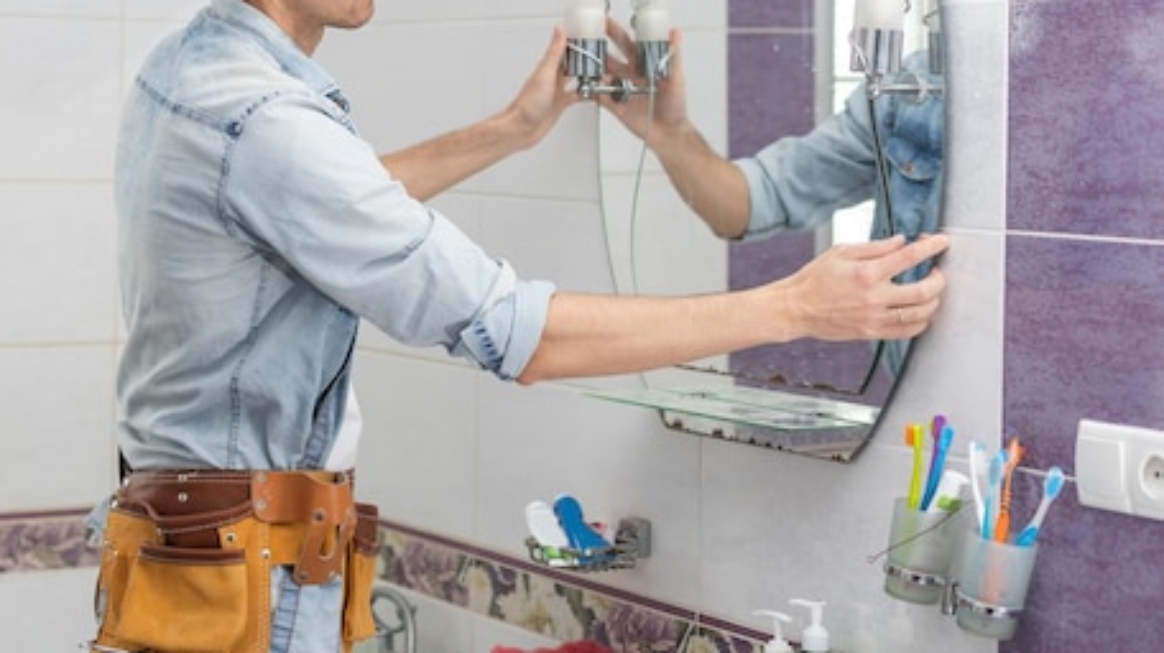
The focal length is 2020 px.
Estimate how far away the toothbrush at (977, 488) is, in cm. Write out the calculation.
Opposite edges: (978, 442), (979, 535)
Actual size parallel to the image plane ≈ 9.5 cm
Apparent size = √((979 - 978)² + (535 - 442)²) = 93 px
Depth = focal length × actual size / apparent size = 2020 × 9.5 / 93 = 206.3 cm
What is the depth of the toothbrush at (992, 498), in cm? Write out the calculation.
Opposite edges: (998, 449), (991, 538)
Actual size parallel to the image plane ≈ 9.0 cm
Apparent size = √((998 - 991)² + (538 - 449)²) = 89 px
Depth = focal length × actual size / apparent size = 2020 × 9.0 / 89 = 204.3 cm
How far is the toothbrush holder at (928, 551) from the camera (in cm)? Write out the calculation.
Opposite edges: (936, 506), (919, 605)
Actual size parallel to the image plane ≈ 10.3 cm
Apparent size = √((936 - 919)² + (605 - 506)²) = 100 px
Depth = focal length × actual size / apparent size = 2020 × 10.3 / 100 = 208.1 cm
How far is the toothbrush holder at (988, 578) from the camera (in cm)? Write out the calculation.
Opposite edges: (1011, 542), (986, 639)
Actual size parallel to the image plane ≈ 10.0 cm
Apparent size = √((1011 - 986)² + (639 - 542)²) = 100 px
Depth = focal length × actual size / apparent size = 2020 × 10.0 / 100 = 202.0 cm
